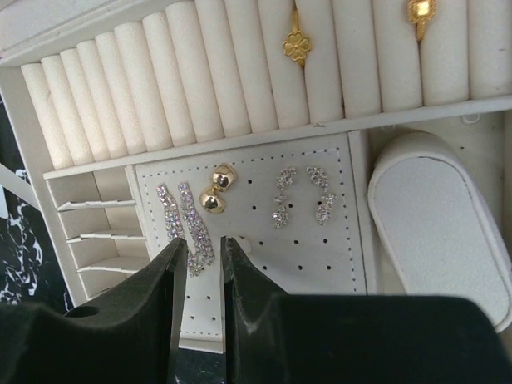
The side of the image the white oval cushion near column 435, row 224 must move toward to reach the sparkly strip earring near column 284, row 180 is the left.
direction to move the gold knot-shaped earring near column 223, row 179 to reach the white oval cushion near column 435, row 224, left or right: right
